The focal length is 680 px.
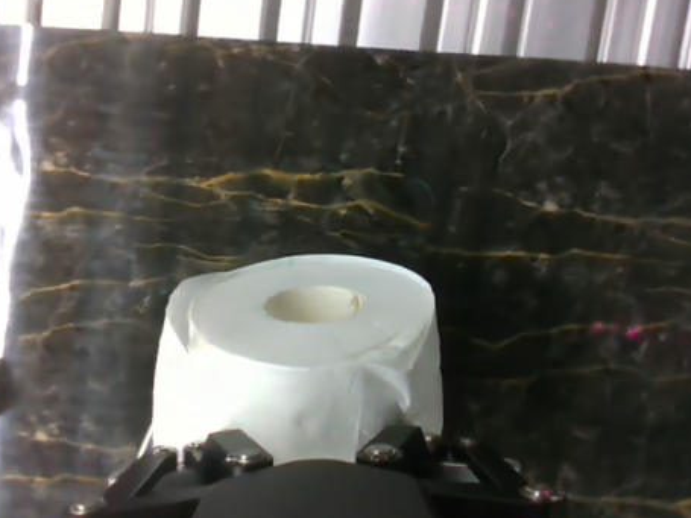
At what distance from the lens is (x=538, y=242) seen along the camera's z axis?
35.4 centimetres

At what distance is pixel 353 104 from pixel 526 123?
87 millimetres

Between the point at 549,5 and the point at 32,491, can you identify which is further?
the point at 32,491

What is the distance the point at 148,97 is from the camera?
1.147 feet

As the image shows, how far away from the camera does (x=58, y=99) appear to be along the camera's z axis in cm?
35.1

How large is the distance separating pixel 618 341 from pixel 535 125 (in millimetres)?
119

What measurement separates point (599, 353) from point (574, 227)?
0.220 ft

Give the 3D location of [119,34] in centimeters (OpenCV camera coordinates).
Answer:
(-11.5, -11.5, 34.6)

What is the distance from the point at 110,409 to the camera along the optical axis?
1.225 feet

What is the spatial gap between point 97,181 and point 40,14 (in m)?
0.089

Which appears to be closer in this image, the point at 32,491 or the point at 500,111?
the point at 500,111

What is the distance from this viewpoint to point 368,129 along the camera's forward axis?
34.8cm

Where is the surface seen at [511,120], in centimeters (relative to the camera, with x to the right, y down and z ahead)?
(8.3, -6.9, 34.6)

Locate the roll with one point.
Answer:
(298, 353)

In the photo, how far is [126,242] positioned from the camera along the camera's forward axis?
36.0 centimetres

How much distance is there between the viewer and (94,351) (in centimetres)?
36.9

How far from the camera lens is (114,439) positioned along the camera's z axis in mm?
375
